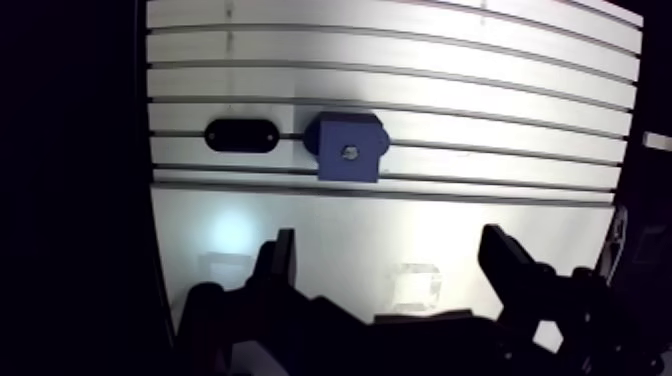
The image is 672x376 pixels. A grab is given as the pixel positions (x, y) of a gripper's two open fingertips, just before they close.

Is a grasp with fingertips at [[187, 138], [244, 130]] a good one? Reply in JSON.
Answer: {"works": false, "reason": "finger_hits_object"}

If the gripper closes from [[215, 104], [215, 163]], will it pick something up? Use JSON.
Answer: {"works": true}

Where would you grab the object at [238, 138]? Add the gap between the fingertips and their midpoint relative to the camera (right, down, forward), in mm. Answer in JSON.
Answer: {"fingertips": [[250, 108], [252, 160]], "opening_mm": 73, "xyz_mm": [-96, -78, 518]}

